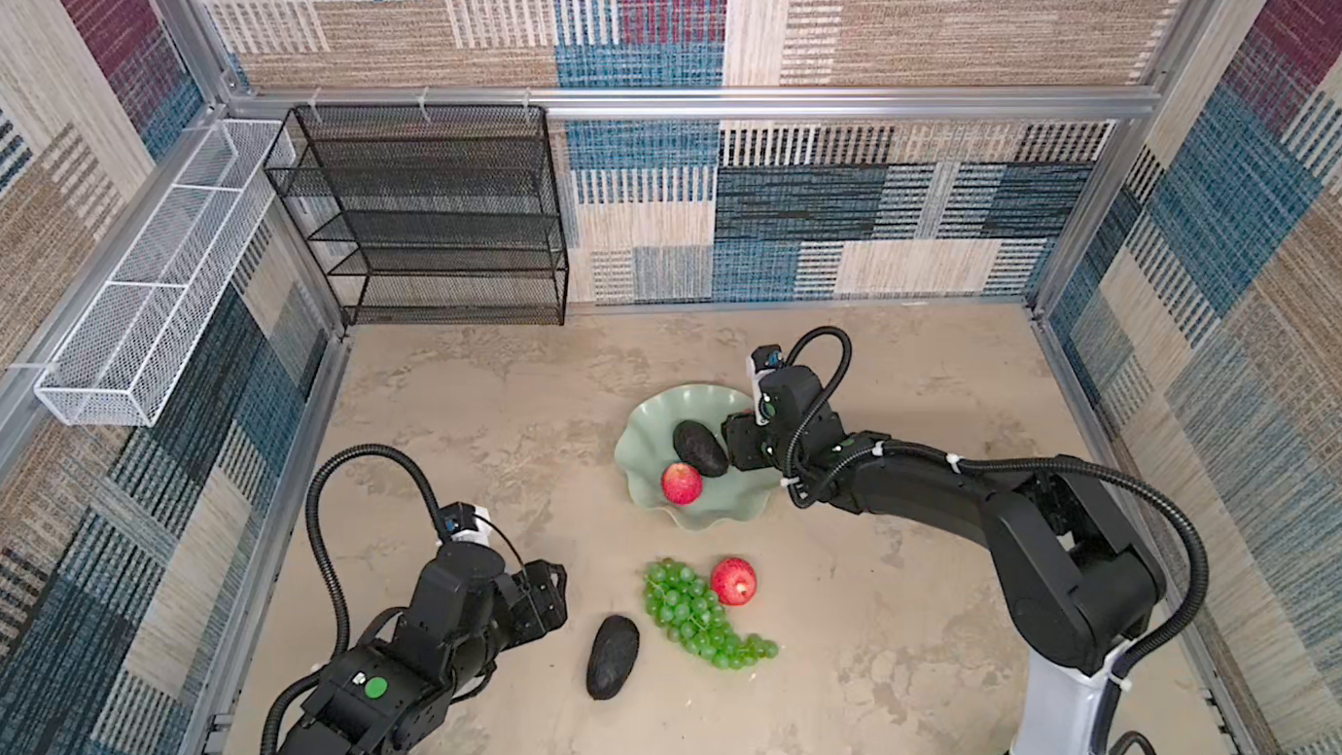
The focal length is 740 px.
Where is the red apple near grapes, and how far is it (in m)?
(734, 581), 0.878 m
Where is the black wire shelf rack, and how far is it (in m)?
(412, 215), 1.122 m
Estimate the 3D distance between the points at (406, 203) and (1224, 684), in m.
1.258
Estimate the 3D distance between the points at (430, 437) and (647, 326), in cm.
38.5
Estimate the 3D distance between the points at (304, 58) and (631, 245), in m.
0.513
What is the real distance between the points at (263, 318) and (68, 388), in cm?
39.9
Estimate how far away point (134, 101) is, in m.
0.809
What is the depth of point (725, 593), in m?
0.872
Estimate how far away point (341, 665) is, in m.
0.550
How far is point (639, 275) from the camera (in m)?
1.229
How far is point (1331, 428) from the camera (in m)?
0.732
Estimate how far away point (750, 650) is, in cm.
85.4
